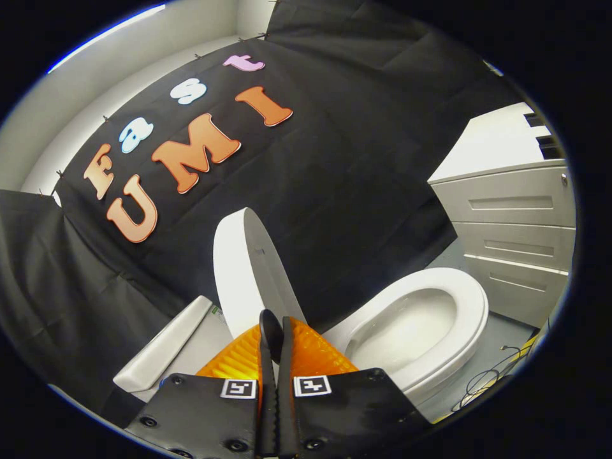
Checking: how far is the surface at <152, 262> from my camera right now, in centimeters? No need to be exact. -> It's roughly 85 cm from the lens.
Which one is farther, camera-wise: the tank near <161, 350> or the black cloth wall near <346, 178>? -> The black cloth wall sits farther back.
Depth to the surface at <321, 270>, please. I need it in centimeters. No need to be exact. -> It's about 101 cm away.
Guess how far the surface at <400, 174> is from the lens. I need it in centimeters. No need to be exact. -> Its depth is about 104 cm.
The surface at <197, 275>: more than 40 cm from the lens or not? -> yes
